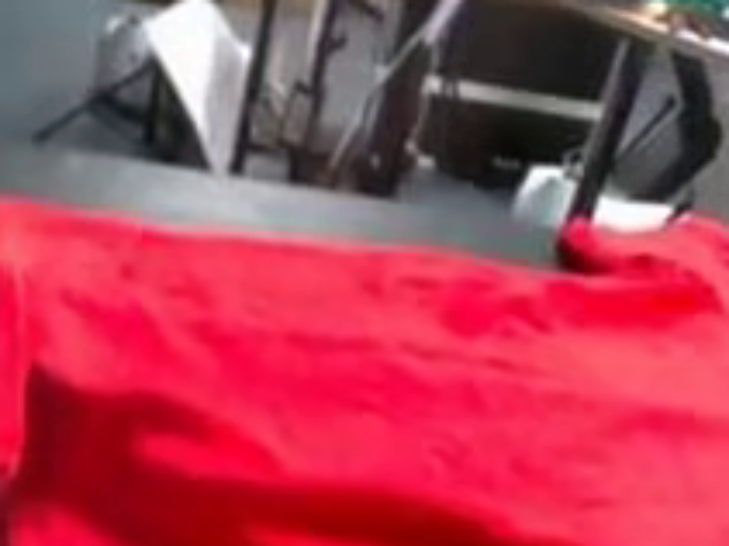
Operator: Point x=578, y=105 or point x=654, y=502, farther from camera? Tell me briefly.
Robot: Point x=578, y=105 is further away.
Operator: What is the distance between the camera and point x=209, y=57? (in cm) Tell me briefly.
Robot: It's 338.0 cm away.
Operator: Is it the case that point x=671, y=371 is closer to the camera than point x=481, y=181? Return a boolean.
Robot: true
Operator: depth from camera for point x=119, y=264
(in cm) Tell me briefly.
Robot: Approximately 45.2 cm.
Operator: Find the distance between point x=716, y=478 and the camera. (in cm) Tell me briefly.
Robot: About 41.2 cm from the camera.
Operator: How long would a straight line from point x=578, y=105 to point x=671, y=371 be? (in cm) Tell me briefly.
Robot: 372.1 cm
